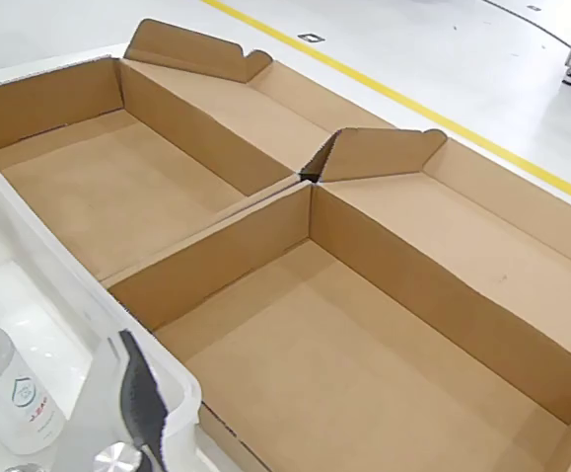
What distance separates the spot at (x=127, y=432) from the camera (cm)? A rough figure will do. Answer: 9 centimetres.
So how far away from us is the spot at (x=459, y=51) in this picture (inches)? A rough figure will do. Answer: 105 inches.
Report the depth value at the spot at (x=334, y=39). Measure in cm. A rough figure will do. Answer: 264 centimetres.
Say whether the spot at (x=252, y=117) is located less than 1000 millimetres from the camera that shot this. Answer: Yes.
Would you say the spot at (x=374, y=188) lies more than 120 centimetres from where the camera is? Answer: No.
